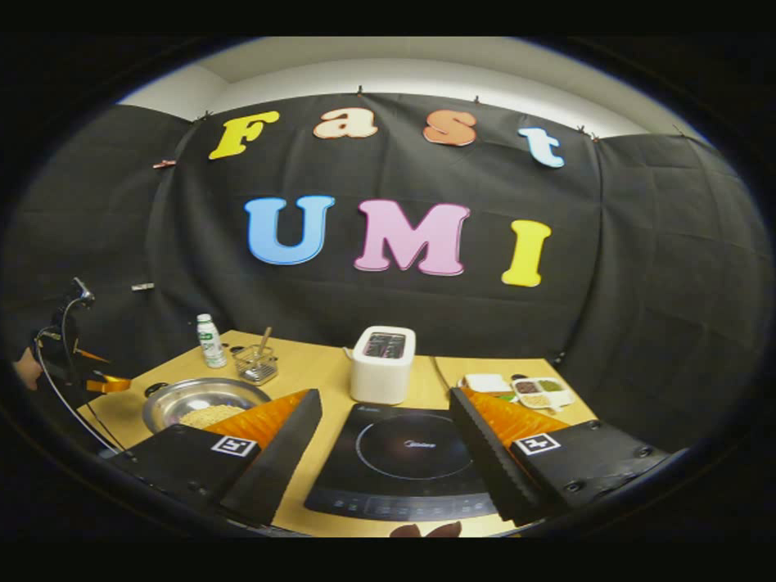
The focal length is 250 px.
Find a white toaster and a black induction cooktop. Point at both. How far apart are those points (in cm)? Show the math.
White toaster: pixel (385, 349), depth: about 54.1 cm
Black induction cooktop: pixel (400, 476), depth: about 27.1 cm
Difference in the image plane: about 17.2 cm
Depth difference = 54.1 - 27.1 = 27.0 cm
Distance = sqrt(difference in the image plane^2 + depth difference^2) = sqrt(17.2^2 + 27.0^2) = 32.0 cm
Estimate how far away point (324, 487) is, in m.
0.23
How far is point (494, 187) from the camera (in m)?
0.68
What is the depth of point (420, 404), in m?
0.52
